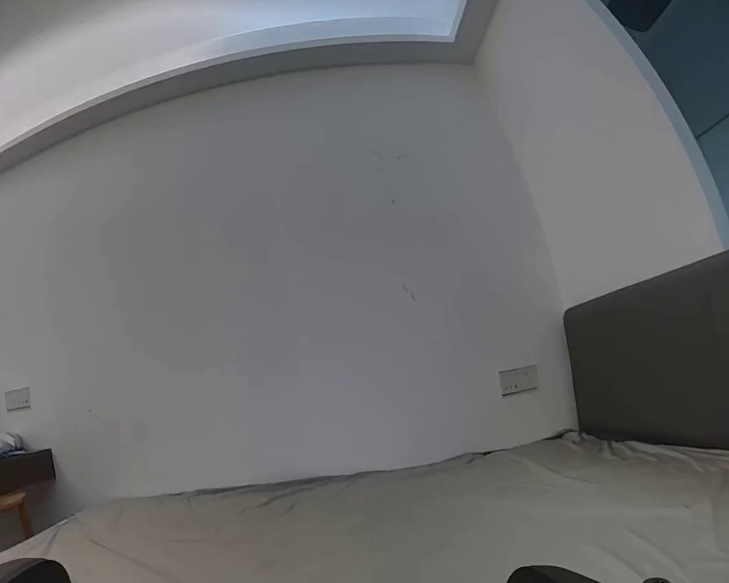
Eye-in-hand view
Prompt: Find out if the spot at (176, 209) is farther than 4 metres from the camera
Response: no

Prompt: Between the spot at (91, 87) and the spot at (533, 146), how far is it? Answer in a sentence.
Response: That's roughly 2.18 metres.

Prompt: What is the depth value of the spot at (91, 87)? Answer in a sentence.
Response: The depth is 1.51 metres.

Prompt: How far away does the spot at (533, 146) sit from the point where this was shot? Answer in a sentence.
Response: It's roughly 1.57 metres from the lens.

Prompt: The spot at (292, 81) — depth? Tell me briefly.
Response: Estimated at 1.71 metres.

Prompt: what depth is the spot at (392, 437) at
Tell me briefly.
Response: 1.32 metres, roughly.

